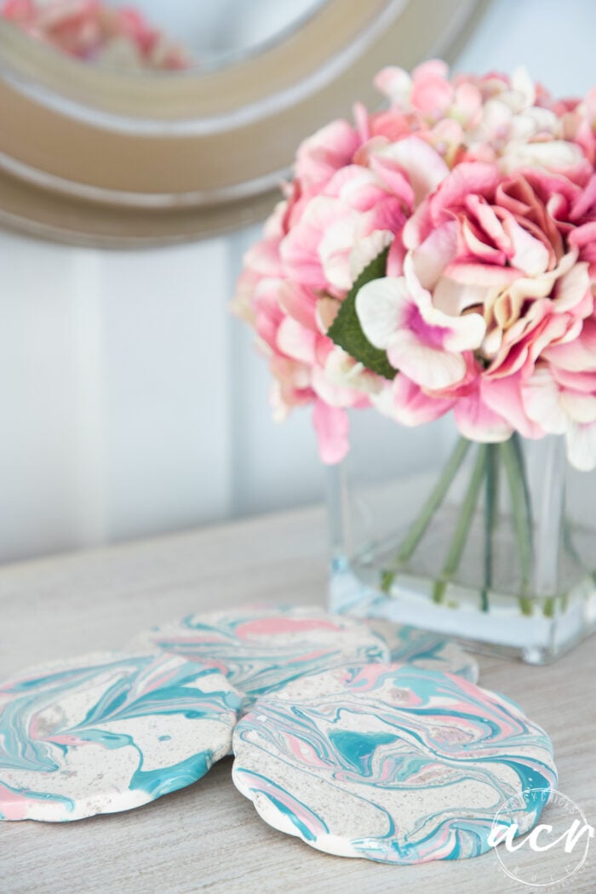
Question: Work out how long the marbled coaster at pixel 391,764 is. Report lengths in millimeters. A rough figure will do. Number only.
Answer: 103

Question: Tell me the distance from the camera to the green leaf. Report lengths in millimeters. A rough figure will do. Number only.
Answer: 544

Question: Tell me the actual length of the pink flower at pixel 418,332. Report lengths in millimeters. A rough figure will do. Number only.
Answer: 47

